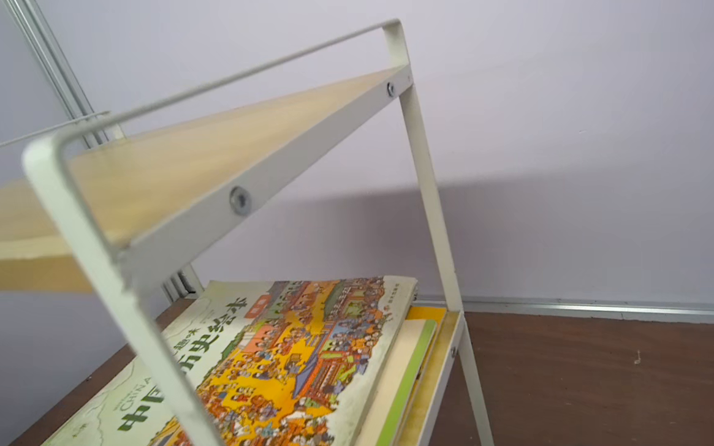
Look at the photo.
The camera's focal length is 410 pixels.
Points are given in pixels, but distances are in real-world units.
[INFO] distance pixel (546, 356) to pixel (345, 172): 336 millimetres.
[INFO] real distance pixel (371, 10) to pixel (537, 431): 455 millimetres.
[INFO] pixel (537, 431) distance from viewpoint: 405 millimetres.
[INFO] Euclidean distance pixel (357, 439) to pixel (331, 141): 161 millimetres.
